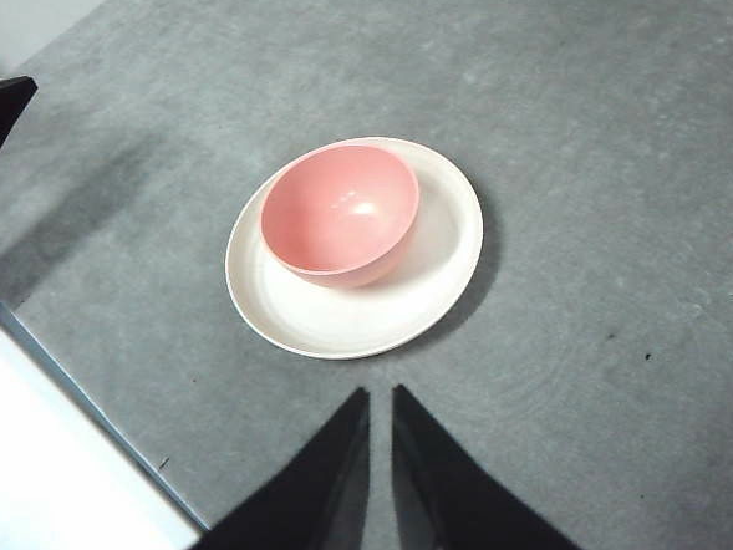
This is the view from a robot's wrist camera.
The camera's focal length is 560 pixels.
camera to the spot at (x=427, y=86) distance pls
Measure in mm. ~532mm.
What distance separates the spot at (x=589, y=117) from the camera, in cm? ~46.7cm.
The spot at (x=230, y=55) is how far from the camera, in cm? ~62.9cm.
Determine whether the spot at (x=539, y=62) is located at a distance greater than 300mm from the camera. Yes.
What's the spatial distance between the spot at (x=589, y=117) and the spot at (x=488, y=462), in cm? ~29.7cm.
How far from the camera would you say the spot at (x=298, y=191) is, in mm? ~435mm.
